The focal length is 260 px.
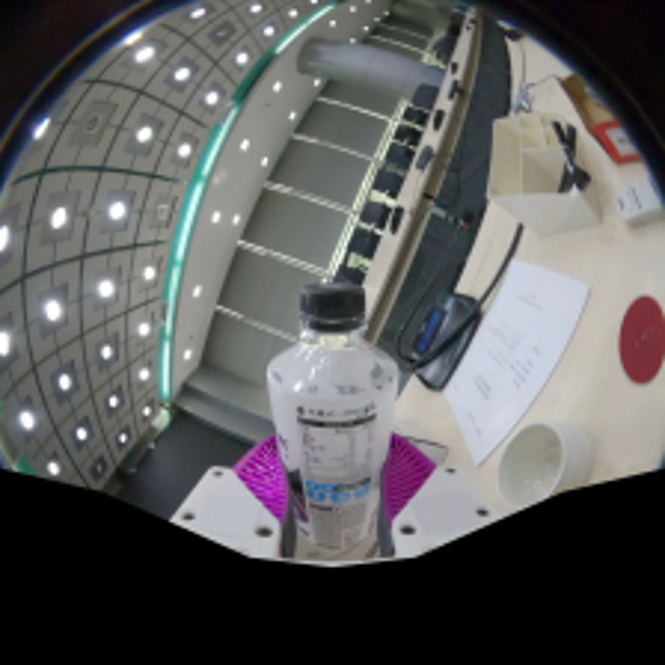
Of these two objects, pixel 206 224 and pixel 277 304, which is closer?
pixel 206 224

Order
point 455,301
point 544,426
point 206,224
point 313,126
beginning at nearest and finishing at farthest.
1. point 544,426
2. point 455,301
3. point 206,224
4. point 313,126

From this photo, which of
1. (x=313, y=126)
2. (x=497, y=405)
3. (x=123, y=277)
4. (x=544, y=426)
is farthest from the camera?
(x=313, y=126)

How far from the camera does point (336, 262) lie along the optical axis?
4.934 metres

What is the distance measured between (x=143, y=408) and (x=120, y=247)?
2622 mm

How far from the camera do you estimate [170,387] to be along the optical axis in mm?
3851

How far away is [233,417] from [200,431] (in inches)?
27.90

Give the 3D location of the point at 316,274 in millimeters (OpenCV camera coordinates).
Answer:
(-348, -1097, 4954)

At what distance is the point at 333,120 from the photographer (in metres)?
4.260

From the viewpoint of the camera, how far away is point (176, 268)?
9.912 feet

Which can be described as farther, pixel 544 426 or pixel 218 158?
pixel 218 158

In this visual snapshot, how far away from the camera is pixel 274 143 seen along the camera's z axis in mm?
3882

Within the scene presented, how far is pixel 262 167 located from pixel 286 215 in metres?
1.115

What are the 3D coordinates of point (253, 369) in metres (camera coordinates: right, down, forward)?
(-1.691, 0.811, 5.253)

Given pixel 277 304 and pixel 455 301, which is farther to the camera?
pixel 277 304

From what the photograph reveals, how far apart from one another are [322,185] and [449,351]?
511.7cm

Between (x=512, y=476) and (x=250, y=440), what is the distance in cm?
458.2

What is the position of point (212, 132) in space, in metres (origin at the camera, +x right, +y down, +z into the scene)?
(-1.445, -2.361, 2.092)

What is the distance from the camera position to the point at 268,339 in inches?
202.70

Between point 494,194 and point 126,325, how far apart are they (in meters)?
3.229

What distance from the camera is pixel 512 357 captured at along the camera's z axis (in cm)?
31.8

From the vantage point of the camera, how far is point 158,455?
310.5 cm

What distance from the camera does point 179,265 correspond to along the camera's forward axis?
3.025 m
